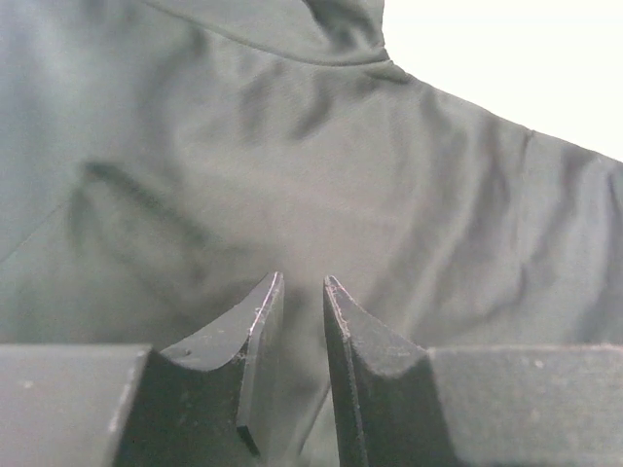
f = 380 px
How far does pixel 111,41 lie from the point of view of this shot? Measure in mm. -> 185
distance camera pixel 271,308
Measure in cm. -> 10.6
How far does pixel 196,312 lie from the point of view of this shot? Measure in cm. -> 17.3
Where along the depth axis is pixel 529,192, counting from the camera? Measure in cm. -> 24.1
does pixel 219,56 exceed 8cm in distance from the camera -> yes
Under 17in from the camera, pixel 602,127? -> yes
